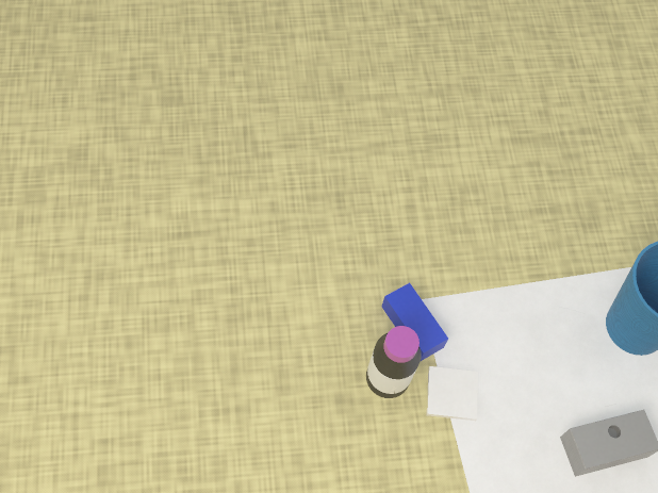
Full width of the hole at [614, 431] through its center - 1.2 centimetres
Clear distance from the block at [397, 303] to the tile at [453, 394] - 1.0 centimetres
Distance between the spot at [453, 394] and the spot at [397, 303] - 10.3 centimetres
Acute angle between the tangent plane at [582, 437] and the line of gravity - 90 degrees
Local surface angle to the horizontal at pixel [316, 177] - 0 degrees
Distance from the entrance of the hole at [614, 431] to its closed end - 1.0 centimetres
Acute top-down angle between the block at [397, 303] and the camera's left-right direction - 58 degrees
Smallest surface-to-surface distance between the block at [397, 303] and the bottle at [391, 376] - 1.3 centimetres
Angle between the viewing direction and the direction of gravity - 27 degrees
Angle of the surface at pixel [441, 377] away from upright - 90 degrees
